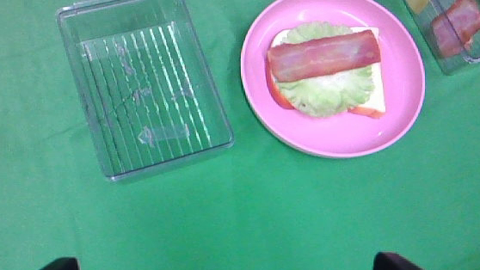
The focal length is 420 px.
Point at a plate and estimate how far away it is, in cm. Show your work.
Position in the image: (346, 134)
Edges: (241, 73), (423, 73)
Size in pixels = 423 - 241 = 182 px
Physical size ≈ 20.9 cm
Distance = focal length * physical size / size in pixels = 420 * 20.9 / 182 = 48.2 cm
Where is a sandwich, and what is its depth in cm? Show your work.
Position in the image: (323, 71)
Edges: (266, 69), (380, 69)
Size in pixels = 380 - 266 = 114 px
Physical size ≈ 13.2 cm
Distance = focal length * physical size / size in pixels = 420 * 13.2 / 114 = 48.6 cm
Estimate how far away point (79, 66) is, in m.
0.453
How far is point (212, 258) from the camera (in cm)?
44.0
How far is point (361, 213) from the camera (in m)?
0.470
